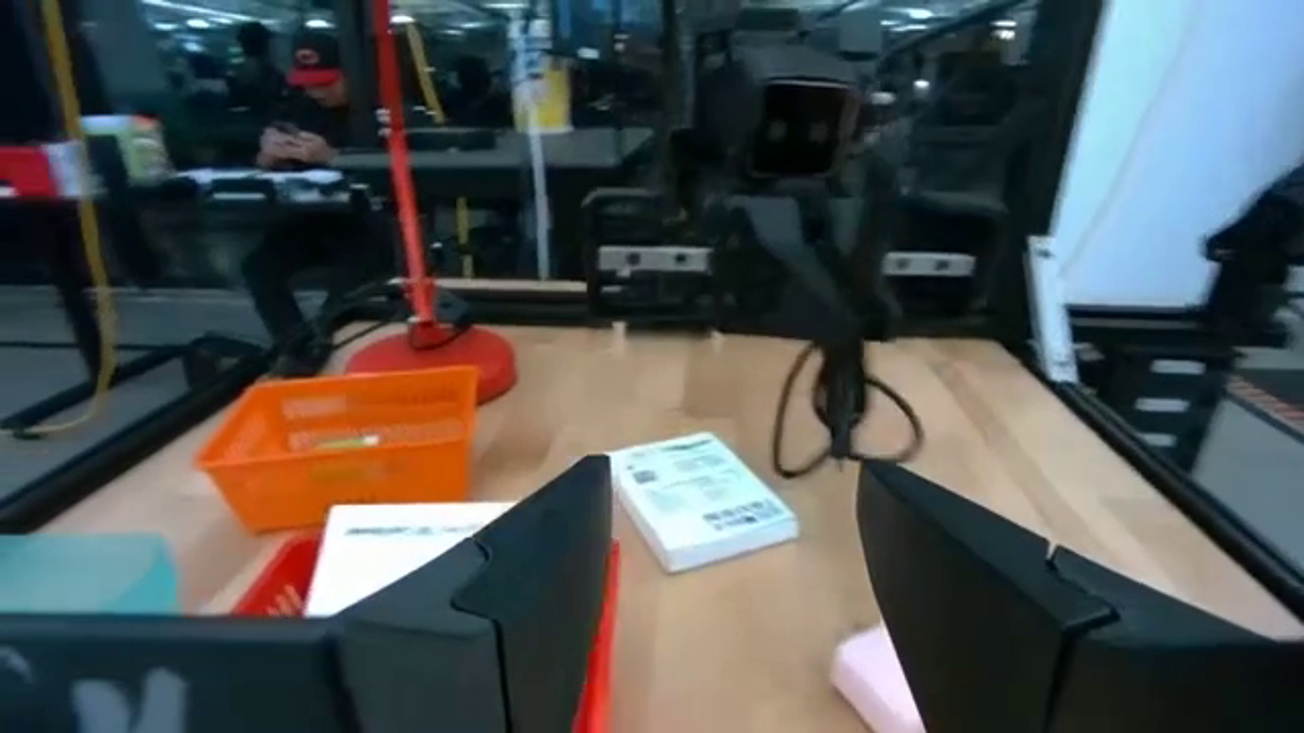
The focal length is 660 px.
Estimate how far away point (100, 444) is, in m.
0.457
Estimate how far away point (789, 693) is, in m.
0.298
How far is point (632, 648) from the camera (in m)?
0.321
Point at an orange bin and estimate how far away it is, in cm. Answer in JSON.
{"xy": [322, 465], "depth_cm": 38.2}
